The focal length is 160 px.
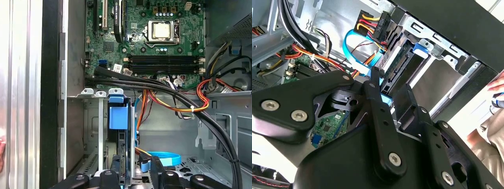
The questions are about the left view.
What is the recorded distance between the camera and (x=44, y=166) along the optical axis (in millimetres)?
172

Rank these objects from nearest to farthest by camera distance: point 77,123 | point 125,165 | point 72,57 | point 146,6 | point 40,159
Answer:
1. point 40,159
2. point 125,165
3. point 72,57
4. point 77,123
5. point 146,6

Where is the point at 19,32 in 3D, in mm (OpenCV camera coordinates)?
(-237, -139, 360)

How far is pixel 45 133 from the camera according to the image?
0.173 meters

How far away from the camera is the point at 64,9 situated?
0.187 meters

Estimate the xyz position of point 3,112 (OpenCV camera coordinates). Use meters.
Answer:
(-0.270, 0.040, 0.352)

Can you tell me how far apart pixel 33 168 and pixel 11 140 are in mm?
80

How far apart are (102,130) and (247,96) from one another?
0.190 metres

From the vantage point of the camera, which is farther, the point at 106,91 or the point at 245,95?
the point at 106,91

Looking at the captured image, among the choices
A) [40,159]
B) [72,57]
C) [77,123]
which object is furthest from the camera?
[77,123]

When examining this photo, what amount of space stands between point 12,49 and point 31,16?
86 mm

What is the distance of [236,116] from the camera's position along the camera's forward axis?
228 millimetres

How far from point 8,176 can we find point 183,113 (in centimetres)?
39.6

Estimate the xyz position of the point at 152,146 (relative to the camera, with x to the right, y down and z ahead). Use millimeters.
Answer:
(56, 109, 340)

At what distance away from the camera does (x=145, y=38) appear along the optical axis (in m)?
0.337

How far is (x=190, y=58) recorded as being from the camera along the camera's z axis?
32.6 cm

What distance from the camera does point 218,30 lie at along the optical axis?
0.294 metres

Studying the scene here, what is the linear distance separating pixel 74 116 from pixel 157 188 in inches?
8.11

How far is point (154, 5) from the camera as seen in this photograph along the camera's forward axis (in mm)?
340

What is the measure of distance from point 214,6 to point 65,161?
0.365 metres

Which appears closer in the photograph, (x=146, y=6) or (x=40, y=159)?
(x=40, y=159)

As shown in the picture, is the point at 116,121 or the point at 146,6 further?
the point at 146,6

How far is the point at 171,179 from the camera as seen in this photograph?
3.83 inches
